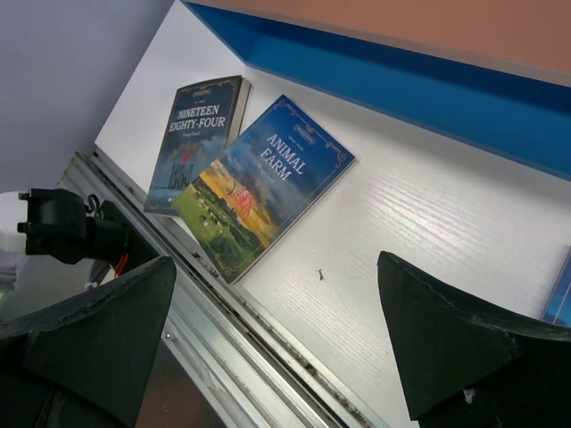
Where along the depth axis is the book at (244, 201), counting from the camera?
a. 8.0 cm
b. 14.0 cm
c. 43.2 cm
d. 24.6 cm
c.
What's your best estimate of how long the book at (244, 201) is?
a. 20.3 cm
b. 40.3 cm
a.
